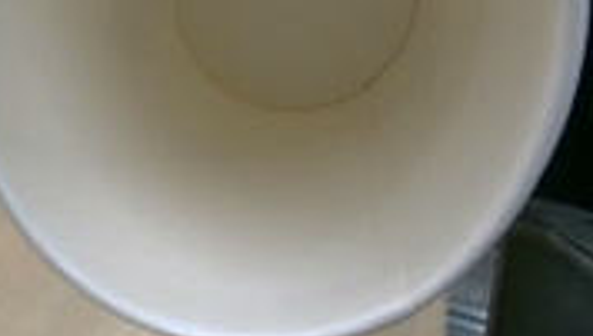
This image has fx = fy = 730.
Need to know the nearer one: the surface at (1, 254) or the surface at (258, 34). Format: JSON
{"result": "surface at (258, 34)"}
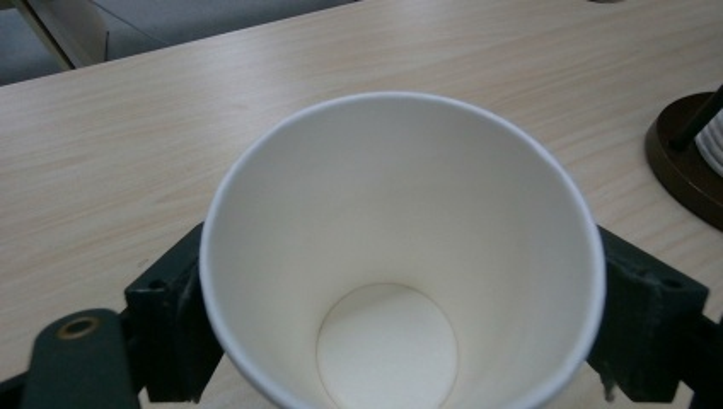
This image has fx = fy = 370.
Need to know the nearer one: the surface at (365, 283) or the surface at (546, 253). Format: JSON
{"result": "surface at (546, 253)"}
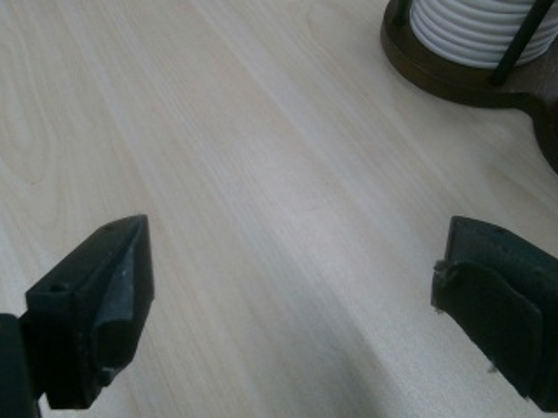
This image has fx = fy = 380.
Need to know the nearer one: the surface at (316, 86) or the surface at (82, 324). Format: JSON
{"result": "surface at (82, 324)"}
